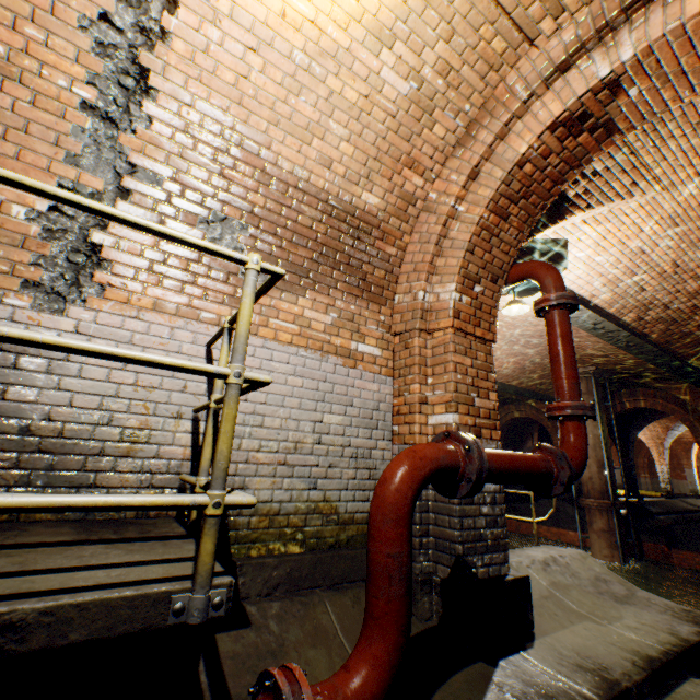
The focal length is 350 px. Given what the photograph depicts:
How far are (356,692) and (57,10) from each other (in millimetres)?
4036

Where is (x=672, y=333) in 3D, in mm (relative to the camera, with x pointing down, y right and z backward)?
(-399, 7585, -8242)

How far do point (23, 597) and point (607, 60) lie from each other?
427 centimetres

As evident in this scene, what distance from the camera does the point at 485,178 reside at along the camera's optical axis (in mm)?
3311

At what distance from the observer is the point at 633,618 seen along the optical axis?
3316 mm

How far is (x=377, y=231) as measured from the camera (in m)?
3.64

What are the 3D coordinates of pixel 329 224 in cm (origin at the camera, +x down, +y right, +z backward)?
(-121, -19, -337)

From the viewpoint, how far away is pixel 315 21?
2.63 m

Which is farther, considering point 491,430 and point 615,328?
point 615,328

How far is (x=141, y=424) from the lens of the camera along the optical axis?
2357mm

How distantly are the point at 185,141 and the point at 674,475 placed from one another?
1531 inches

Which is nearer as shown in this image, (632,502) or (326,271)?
(326,271)

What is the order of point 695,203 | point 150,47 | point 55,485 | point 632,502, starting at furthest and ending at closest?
point 632,502
point 695,203
point 150,47
point 55,485

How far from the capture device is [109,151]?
2.47 meters

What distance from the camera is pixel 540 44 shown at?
2859mm

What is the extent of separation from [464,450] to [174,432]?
1.94 meters

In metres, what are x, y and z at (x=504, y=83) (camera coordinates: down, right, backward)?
(-2.40, 1.39, -3.15)

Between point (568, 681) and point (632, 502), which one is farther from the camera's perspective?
point (632, 502)

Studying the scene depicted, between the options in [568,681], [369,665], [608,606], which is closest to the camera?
[369,665]

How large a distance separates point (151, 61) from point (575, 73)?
3178 mm

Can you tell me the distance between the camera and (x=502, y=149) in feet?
10.5

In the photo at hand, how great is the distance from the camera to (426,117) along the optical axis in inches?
129

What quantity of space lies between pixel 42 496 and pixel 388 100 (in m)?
3.58
